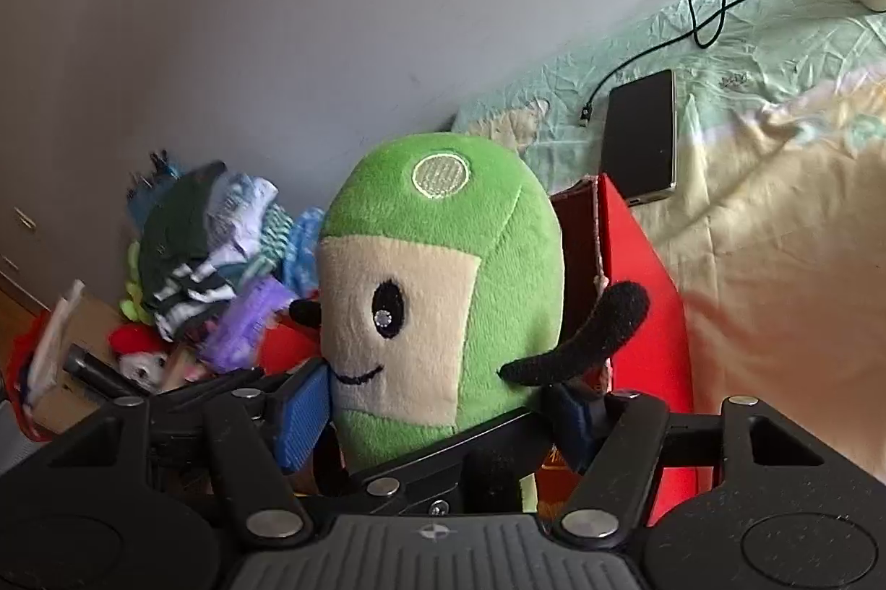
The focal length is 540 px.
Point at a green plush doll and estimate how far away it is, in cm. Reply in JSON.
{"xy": [439, 250], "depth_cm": 11.5}
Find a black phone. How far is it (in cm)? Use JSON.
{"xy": [640, 110], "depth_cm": 47.6}
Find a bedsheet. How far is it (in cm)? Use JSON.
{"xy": [796, 230], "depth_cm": 30.3}
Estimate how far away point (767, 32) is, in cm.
42.5
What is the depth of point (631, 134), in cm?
46.4
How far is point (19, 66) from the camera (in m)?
0.884
